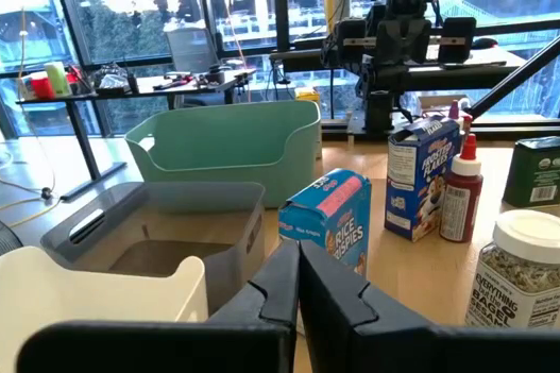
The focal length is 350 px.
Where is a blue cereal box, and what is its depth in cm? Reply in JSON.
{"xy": [424, 143], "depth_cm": 34.5}
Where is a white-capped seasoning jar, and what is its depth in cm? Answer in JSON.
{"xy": [528, 270], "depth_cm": 21.1}
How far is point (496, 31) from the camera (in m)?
2.824
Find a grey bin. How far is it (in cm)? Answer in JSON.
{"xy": [150, 223], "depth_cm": 45.2}
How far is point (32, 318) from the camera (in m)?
0.313
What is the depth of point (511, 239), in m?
0.213
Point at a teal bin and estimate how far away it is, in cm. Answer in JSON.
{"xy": [244, 142], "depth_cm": 60.9}
